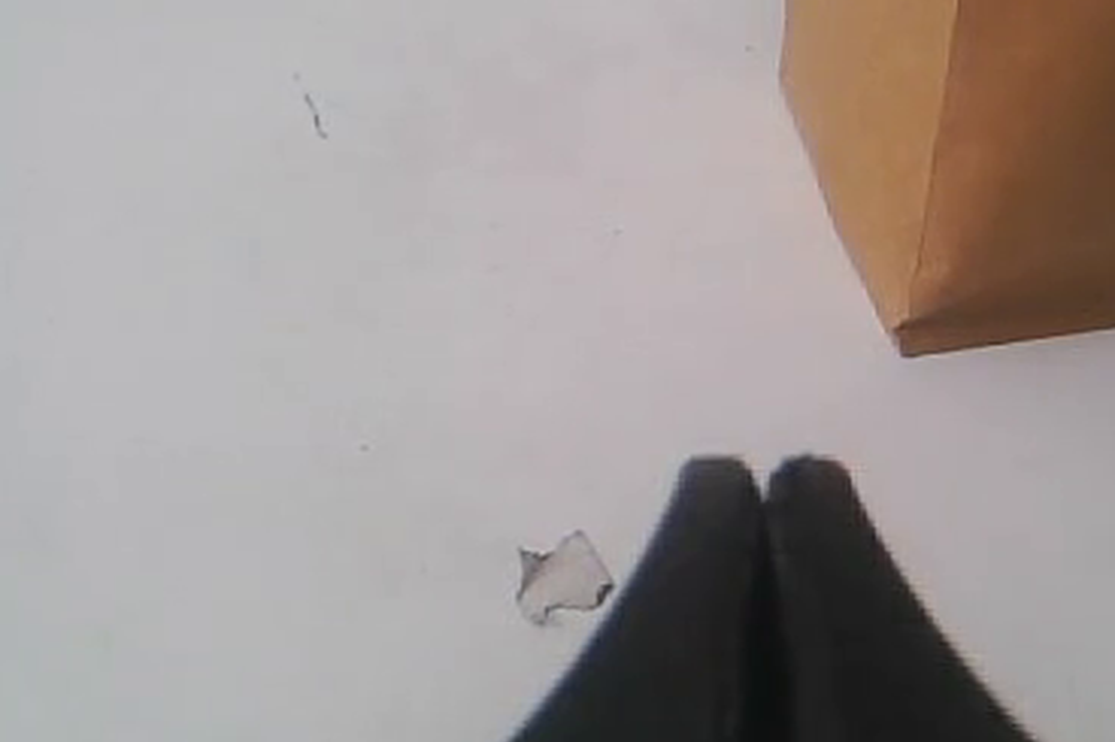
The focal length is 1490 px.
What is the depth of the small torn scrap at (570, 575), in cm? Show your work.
True size: about 2.0 cm
Edge pixels: (516, 595), (605, 564)
Apparent size = sqrt((605 - 516)^2 + (595 - 564)^2) = 94 px
Depth = focal length * true size / apparent size = 1490 * 2.0 / 94 = 31.7 cm
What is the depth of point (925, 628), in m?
0.088
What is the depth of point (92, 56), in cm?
51.8
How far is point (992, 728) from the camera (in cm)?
7.9
